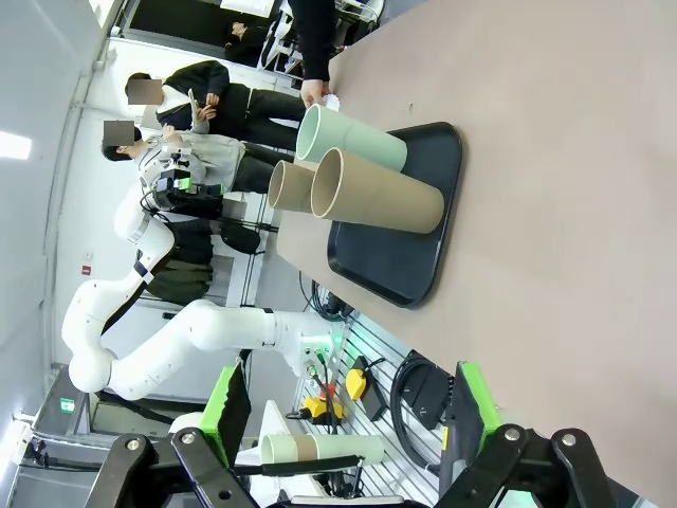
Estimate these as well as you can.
State how much farther from the camera the point at (x=41, y=204) is than the point at (x=442, y=254). I need it in centimetres. Digits only.
241
Guess how far the point at (x=48, y=394) is from the lens. I need it in centimetres. Digits only.
335
If you stretched a string from the point at (x=442, y=254) straight to the point at (x=219, y=297), how long would it be, in centimetres? Digits only.
423
If I'm looking through this camera, how far away is the point at (x=359, y=384), in centimetres? Digits only.
83
dist the point at (x=359, y=384) to the point at (x=193, y=241), in centimetres? Digits only.
352
Depth comparison between the point at (x=219, y=297) and the point at (x=446, y=350): which is farther?
point at (x=219, y=297)
How far apart, point to point, are the point at (x=48, y=394) and the point at (x=41, y=204), in centimetres? Digits only.
217
